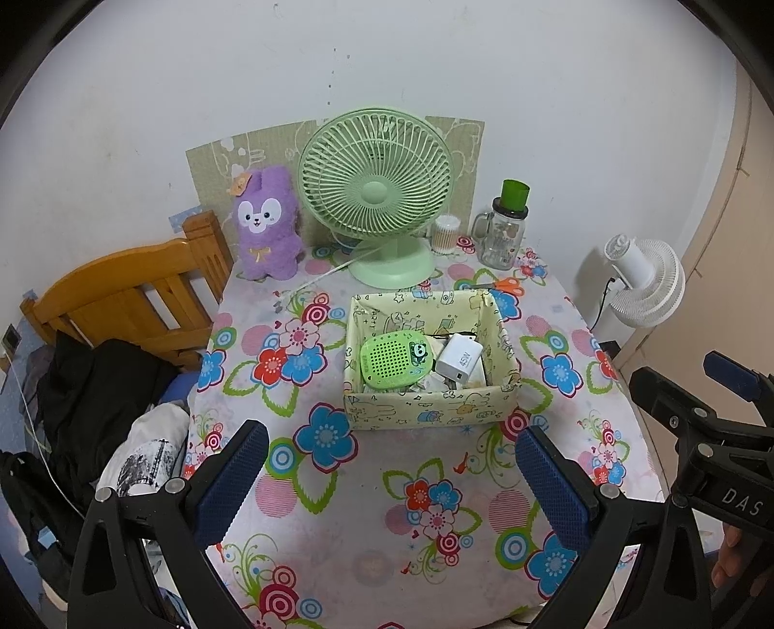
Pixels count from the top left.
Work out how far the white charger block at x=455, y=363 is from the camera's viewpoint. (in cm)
37.9
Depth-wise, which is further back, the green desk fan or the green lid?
green lid
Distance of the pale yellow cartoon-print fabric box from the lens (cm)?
41.9
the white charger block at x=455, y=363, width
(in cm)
4.7
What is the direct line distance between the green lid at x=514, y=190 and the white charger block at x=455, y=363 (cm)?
34.7
